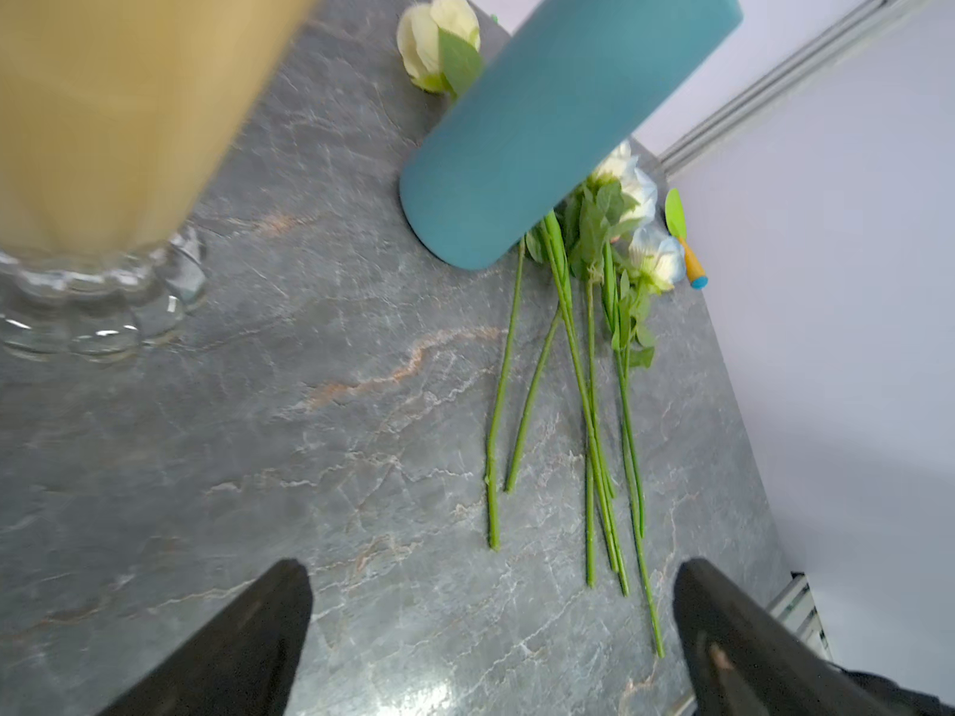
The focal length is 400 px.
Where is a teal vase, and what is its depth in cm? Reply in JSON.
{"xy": [590, 65], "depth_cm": 20.2}
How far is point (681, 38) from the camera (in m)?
0.187
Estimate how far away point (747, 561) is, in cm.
50.2
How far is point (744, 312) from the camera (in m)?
0.680
